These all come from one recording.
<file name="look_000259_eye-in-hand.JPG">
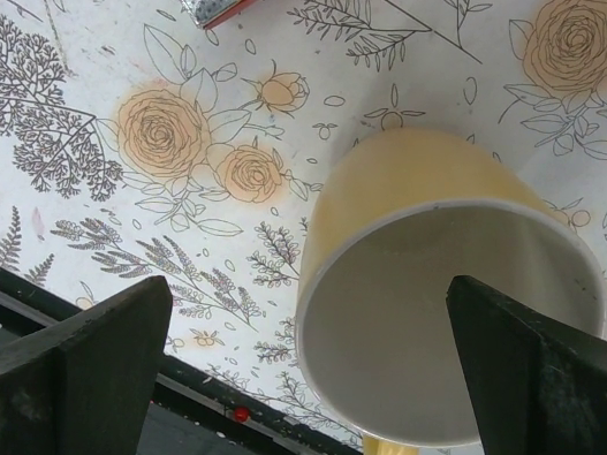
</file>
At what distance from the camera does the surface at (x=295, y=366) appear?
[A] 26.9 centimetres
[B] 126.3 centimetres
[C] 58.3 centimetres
[A] 26.9 centimetres

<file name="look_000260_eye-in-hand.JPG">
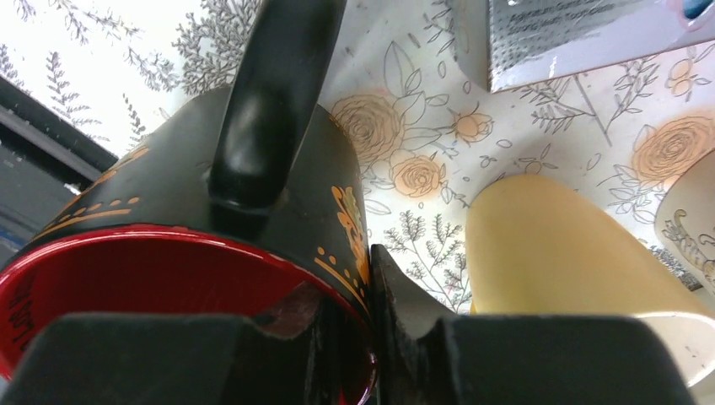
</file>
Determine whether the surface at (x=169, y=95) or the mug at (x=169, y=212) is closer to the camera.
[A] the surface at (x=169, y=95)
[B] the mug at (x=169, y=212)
[B] the mug at (x=169, y=212)

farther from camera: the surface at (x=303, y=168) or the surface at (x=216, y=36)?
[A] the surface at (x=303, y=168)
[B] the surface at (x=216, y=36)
[B] the surface at (x=216, y=36)

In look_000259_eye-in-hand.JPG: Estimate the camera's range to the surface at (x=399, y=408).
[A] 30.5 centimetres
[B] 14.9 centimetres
[B] 14.9 centimetres

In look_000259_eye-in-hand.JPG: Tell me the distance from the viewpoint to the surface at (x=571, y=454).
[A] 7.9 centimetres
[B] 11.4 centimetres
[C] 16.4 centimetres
[A] 7.9 centimetres

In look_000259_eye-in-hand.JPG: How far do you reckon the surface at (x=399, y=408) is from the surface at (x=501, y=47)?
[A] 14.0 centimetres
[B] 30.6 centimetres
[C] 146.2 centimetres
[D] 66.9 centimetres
[A] 14.0 centimetres

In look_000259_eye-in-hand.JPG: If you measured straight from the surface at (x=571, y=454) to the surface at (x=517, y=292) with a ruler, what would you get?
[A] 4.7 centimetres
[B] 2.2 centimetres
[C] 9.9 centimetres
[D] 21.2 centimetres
[C] 9.9 centimetres

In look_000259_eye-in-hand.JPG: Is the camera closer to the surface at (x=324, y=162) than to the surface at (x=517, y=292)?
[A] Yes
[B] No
[B] No

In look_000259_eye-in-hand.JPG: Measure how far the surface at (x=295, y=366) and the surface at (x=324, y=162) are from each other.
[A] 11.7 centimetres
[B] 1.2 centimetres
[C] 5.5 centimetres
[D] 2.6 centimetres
[A] 11.7 centimetres

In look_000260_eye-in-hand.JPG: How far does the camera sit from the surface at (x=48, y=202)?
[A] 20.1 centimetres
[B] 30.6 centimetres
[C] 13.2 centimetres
[A] 20.1 centimetres

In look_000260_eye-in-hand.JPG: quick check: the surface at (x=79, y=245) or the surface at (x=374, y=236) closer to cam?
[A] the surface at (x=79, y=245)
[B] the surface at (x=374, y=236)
[A] the surface at (x=79, y=245)

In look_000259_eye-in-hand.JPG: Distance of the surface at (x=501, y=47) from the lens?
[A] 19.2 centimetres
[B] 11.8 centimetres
[A] 19.2 centimetres

